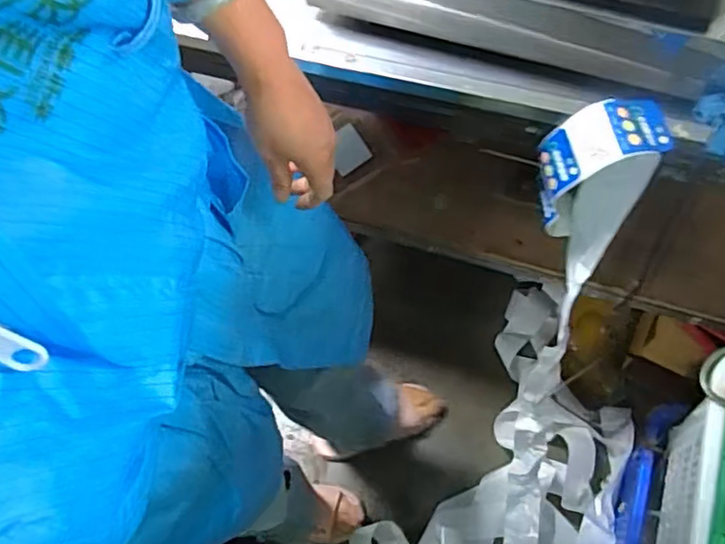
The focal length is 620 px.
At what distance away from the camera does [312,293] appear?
2.402 ft

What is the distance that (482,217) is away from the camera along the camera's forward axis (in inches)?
38.56

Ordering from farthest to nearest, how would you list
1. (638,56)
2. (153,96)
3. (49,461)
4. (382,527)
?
(382,527), (638,56), (153,96), (49,461)

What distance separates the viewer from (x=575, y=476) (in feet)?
3.779

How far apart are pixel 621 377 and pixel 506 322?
0.838 ft

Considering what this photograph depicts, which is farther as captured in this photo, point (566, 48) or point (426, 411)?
point (426, 411)

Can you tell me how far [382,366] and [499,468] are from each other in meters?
0.312

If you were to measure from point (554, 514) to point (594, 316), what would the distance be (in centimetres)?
42.9

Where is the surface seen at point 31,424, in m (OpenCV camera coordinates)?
(-0.099, 0.046, 0.193)

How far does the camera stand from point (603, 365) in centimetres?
121.8

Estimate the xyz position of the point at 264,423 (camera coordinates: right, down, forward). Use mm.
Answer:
(-105, 162, 674)

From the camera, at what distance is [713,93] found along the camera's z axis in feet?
1.925

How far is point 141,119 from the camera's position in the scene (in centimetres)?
26.3

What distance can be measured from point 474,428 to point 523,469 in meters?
0.214

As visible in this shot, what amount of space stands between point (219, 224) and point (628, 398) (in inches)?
40.61

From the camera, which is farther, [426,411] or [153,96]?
[426,411]

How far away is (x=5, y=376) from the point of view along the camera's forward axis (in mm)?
190

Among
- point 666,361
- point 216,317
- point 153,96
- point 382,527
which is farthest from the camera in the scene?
point 382,527

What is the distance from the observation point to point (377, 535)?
1189mm

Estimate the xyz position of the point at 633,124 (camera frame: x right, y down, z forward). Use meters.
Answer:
(0.261, -0.142, 0.582)

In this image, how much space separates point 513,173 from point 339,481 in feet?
2.323

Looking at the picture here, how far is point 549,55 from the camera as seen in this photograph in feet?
2.306

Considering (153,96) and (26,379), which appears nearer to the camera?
(26,379)
